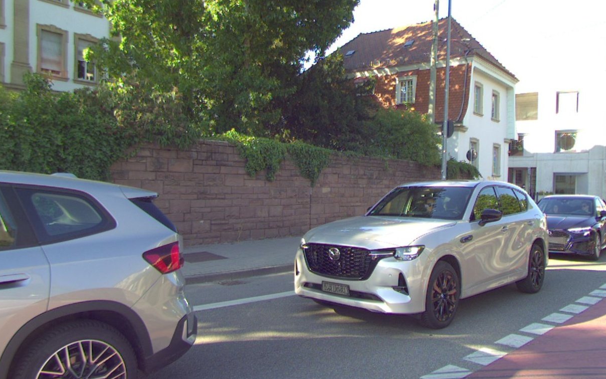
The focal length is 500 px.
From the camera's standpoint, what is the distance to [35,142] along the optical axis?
906 cm

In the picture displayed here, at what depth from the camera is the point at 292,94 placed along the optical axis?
58.5 ft

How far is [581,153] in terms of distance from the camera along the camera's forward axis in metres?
42.5

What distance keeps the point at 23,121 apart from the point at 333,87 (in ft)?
37.9

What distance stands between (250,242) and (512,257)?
6.69m

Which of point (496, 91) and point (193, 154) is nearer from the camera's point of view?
point (193, 154)

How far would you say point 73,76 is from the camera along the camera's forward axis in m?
30.9

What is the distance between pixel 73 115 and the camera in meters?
9.56

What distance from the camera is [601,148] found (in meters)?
41.5

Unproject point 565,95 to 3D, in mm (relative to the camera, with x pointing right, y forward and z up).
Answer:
(22862, 43465, 7830)

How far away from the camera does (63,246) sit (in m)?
3.04

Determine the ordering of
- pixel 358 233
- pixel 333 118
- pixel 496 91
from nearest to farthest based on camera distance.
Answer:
pixel 358 233 < pixel 333 118 < pixel 496 91

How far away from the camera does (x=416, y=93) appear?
2732 cm

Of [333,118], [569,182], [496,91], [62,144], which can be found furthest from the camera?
[569,182]

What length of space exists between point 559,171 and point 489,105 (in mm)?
19057

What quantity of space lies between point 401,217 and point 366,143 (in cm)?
1259

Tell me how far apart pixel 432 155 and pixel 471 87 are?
25.2 feet

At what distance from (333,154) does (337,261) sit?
32.6ft

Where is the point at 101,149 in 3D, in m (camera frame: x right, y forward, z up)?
(-3.93, 9.74, 0.75)

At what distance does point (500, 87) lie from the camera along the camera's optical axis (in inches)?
1193

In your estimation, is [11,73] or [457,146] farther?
[11,73]

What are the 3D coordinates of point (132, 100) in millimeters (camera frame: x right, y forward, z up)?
(-3712, 10898, 1860)

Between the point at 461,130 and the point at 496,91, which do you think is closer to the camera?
the point at 461,130
